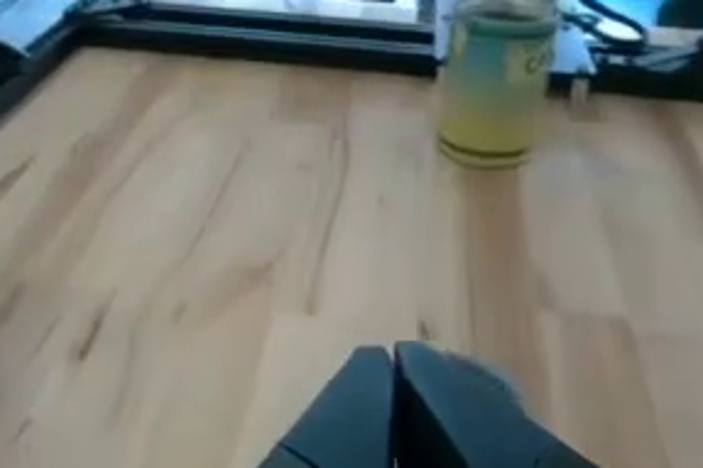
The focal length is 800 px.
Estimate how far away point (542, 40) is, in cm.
48.7
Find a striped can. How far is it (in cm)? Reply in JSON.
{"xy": [496, 62], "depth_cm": 49.0}
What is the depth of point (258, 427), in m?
0.329
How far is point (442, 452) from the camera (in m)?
0.079
